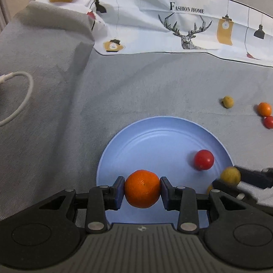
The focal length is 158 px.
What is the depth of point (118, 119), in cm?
26.5
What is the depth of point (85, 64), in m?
0.298
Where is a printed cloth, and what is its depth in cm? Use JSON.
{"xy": [190, 25], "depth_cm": 40.4}
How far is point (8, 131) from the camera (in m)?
0.102
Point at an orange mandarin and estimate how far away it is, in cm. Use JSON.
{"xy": [142, 188], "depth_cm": 12.5}
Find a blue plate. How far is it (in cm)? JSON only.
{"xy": [147, 136], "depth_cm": 23.9}
